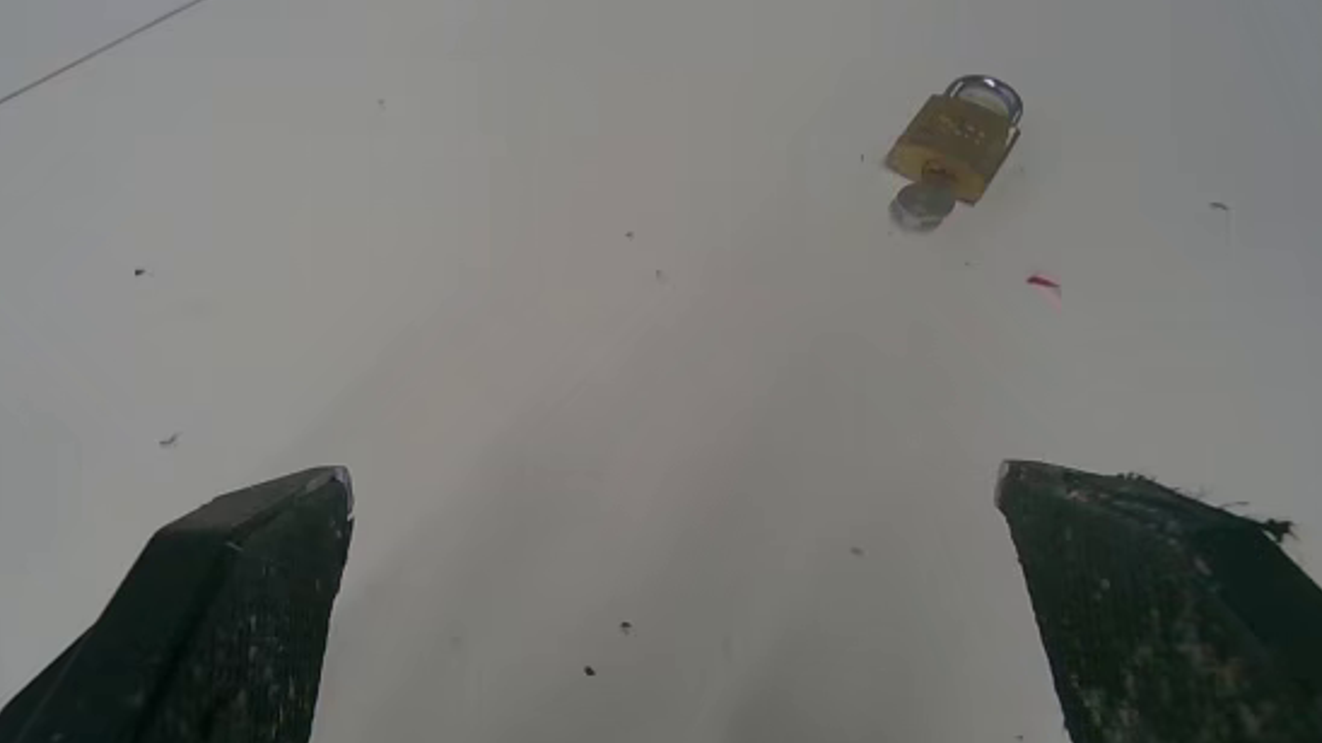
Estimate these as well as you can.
Looking at the padlock, how wide is it?
Answer: 2.3 cm
